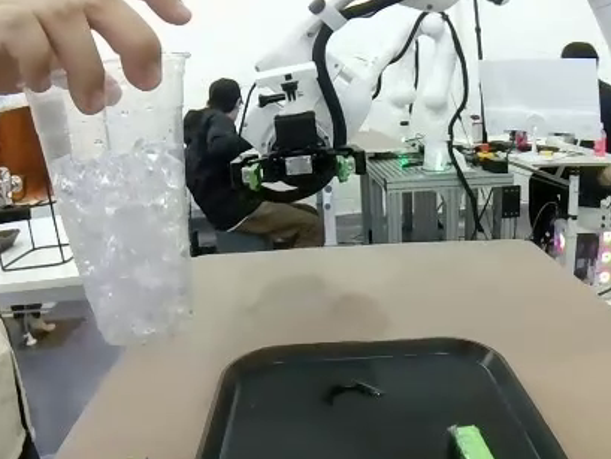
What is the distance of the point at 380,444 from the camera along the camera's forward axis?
390 mm

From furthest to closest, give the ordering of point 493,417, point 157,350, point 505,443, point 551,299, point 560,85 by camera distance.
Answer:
point 560,85 > point 551,299 > point 157,350 > point 493,417 > point 505,443

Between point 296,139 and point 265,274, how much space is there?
0.757 ft

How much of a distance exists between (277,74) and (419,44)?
6.649 feet

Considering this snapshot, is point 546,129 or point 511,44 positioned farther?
point 511,44

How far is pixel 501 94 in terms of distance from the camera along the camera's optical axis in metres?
2.436

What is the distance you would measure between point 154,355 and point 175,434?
155 mm

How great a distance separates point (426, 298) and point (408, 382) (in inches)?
8.20

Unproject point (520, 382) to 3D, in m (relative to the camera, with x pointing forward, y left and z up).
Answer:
(0.429, -0.187, -0.127)

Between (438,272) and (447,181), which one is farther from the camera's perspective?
(447,181)

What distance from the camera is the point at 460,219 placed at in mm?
2446

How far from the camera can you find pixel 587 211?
250.6 cm

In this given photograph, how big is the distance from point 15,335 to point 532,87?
9.820ft

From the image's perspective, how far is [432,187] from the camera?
233.0cm

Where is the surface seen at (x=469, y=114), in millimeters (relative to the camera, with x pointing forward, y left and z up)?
(2856, -902, 646)

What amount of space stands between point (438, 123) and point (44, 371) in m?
2.178

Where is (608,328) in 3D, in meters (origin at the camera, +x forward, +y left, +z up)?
(0.546, -0.349, -0.104)

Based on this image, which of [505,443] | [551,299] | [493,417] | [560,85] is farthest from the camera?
[560,85]

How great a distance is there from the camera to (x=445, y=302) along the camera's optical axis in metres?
0.650

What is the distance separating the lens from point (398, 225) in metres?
2.431

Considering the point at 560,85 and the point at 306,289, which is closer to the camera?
the point at 306,289

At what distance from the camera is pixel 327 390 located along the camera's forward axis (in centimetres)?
47.1

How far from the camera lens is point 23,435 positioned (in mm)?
501
